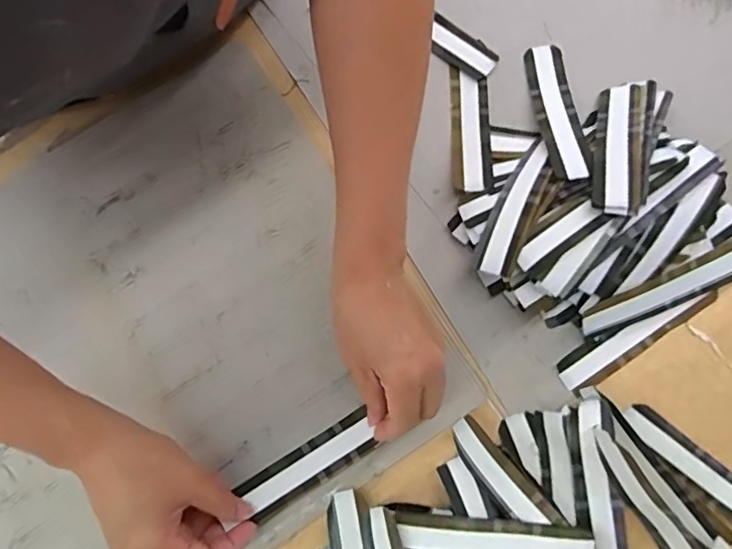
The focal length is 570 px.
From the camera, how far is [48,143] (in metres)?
0.490

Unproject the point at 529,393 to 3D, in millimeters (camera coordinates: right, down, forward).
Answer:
(125, 90, 427)

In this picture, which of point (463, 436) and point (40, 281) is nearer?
point (463, 436)

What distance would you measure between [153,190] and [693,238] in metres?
0.425

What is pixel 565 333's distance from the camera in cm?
43.5

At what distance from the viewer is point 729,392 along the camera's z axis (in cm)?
41.2

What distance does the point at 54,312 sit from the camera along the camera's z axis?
46.2cm

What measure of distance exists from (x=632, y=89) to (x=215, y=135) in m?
0.346

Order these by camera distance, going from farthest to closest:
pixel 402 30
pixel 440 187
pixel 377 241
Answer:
pixel 440 187 → pixel 377 241 → pixel 402 30

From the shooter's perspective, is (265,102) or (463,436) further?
(265,102)

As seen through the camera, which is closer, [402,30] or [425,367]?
[402,30]

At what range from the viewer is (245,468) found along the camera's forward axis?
16.84 inches

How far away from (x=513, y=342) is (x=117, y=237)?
0.327 meters

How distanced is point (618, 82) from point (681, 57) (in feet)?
0.185

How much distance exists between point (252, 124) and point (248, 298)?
0.146 m

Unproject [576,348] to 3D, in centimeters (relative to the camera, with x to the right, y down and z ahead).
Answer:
(16.2, 5.7, 43.1)

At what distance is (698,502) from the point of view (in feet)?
1.303

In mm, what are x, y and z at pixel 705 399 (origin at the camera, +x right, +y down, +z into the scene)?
(253, 93, 412)

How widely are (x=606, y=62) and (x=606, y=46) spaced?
1.5 cm

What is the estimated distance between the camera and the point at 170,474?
1.190ft

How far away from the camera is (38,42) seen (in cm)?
26.3

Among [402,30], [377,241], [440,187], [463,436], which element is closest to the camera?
[402,30]

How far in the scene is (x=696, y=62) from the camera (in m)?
0.467
